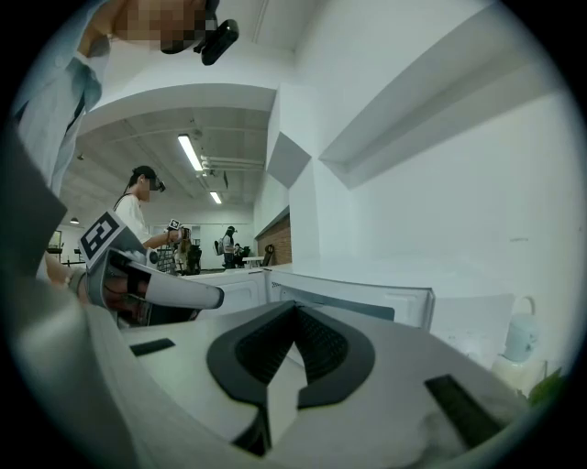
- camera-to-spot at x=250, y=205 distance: 454.2 cm
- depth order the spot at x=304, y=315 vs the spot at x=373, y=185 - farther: the spot at x=373, y=185
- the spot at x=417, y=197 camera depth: 32.6 cm
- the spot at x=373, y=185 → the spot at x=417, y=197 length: 18.7 cm
